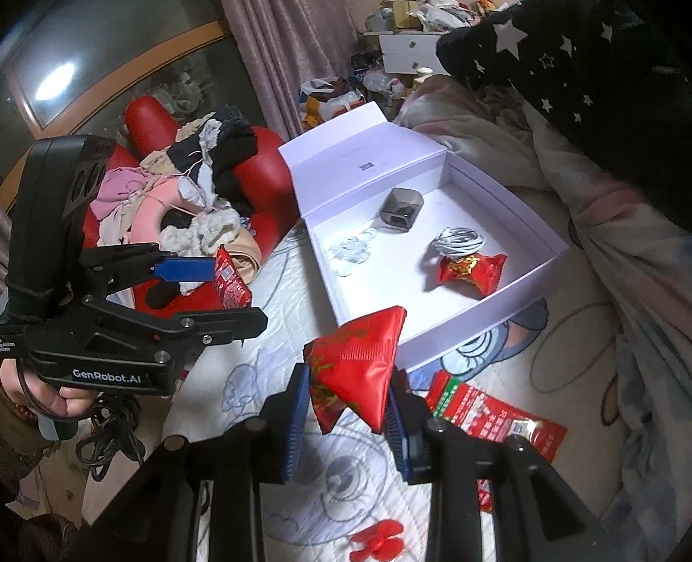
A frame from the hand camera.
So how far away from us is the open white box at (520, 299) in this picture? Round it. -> ~8 inches
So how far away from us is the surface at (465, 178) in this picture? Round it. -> ~13 inches
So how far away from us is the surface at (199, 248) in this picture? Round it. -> ~26 inches
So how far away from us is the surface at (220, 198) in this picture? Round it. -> ~28 inches
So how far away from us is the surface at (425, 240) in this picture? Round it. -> ~13 inches
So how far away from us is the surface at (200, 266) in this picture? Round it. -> ~7 inches
